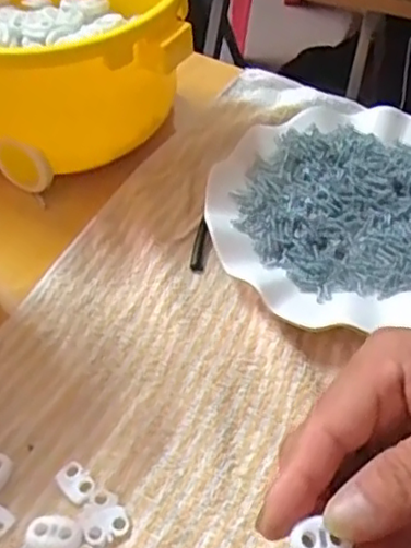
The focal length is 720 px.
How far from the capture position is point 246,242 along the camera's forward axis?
15.69 inches

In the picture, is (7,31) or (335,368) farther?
(7,31)

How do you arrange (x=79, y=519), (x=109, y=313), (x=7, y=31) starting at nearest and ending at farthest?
(x=79, y=519) < (x=109, y=313) < (x=7, y=31)

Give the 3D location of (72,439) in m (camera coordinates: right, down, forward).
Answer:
(-0.060, 0.075, 0.341)

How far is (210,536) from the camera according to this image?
309 mm

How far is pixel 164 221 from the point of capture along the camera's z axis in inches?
16.99

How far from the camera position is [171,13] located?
41.0cm

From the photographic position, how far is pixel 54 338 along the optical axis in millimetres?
378

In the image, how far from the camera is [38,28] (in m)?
0.49

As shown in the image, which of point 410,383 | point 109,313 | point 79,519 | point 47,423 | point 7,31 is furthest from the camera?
point 7,31

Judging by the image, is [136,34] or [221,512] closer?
[221,512]

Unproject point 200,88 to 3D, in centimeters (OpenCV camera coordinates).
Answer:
(-0.4, -14.3, 55.0)

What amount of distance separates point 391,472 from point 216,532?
95 mm

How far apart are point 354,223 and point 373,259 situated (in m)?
0.03

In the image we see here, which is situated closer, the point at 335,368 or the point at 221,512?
the point at 221,512

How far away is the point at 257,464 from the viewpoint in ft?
1.08

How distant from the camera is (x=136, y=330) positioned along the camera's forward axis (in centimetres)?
38.3

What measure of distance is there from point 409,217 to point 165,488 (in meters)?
0.21

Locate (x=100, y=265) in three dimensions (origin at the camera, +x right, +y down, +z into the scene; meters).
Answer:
(-0.059, -0.005, 0.414)

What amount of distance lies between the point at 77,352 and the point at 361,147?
0.710 feet

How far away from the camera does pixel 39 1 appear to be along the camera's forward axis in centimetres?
53.2

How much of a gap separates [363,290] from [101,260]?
0.15 meters

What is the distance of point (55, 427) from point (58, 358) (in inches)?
1.49
